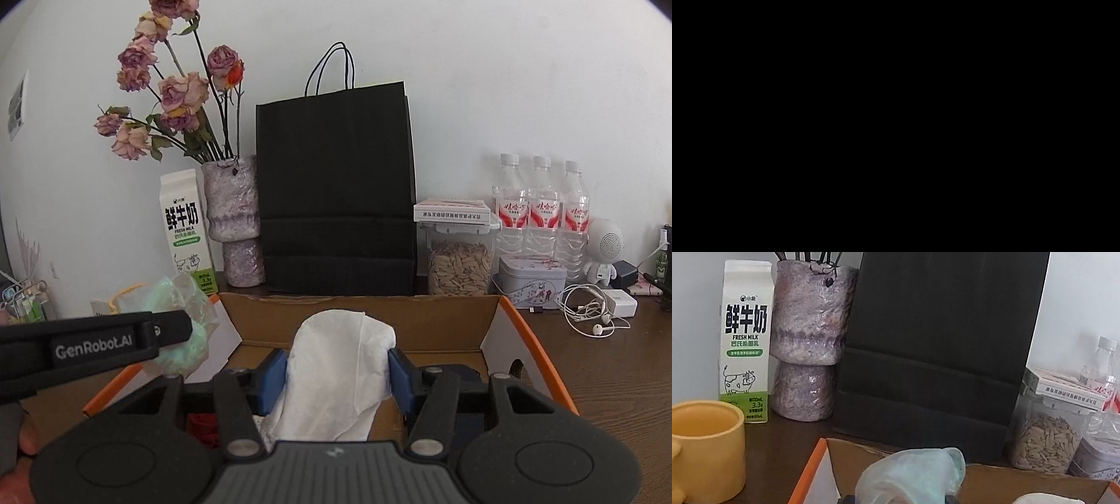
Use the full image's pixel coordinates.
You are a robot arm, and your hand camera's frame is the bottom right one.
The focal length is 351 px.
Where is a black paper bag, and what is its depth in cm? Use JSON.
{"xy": [940, 330], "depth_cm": 46.7}
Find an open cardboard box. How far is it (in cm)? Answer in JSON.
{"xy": [997, 475], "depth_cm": 34.4}
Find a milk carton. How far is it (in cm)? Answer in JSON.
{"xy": [746, 344], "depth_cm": 44.2}
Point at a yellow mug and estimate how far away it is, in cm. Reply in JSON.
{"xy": [699, 459], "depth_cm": 27.9}
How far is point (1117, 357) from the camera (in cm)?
52.8
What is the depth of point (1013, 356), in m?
0.46
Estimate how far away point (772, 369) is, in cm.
53.9
